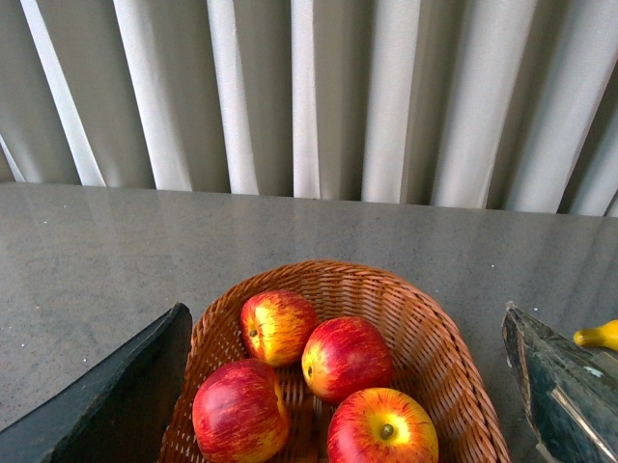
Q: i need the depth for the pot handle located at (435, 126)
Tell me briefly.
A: This photo doesn't show any pot handle.
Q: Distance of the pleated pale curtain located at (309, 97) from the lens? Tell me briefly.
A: Its depth is about 591mm.
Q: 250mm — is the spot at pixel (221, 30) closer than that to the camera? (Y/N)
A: N.
